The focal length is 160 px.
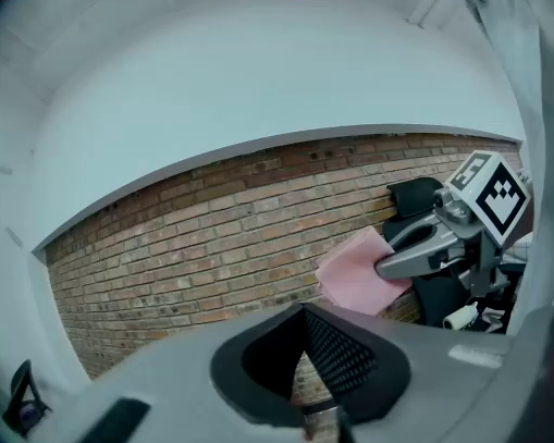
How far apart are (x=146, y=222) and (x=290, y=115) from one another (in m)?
0.81

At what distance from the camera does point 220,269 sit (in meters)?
0.68

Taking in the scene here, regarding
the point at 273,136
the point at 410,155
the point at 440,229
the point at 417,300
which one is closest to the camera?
the point at 440,229

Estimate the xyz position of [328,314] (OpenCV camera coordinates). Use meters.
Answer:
(0.029, 0.054, 0.085)

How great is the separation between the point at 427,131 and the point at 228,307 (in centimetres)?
138.5

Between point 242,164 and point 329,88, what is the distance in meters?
0.51

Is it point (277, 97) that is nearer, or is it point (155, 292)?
point (277, 97)

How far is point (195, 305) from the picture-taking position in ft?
2.21

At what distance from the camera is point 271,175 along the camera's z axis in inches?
27.85

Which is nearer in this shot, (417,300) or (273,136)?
(273,136)

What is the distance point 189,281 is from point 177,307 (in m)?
0.16

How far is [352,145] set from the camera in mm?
708

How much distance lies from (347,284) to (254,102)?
706 mm

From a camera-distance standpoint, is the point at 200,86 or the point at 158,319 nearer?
the point at 200,86

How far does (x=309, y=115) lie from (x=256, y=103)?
218 mm

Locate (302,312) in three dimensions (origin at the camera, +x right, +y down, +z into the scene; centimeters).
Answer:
(1.5, 5.8, 9.4)

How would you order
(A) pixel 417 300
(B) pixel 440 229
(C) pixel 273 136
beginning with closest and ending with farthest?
(B) pixel 440 229 → (C) pixel 273 136 → (A) pixel 417 300

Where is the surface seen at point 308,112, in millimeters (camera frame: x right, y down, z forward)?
(115, -430, 570)

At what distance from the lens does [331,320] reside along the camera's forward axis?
0.08m

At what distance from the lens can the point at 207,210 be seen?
2.309ft

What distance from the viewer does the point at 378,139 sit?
708 millimetres

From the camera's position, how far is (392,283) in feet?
0.57

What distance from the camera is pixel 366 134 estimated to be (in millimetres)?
658
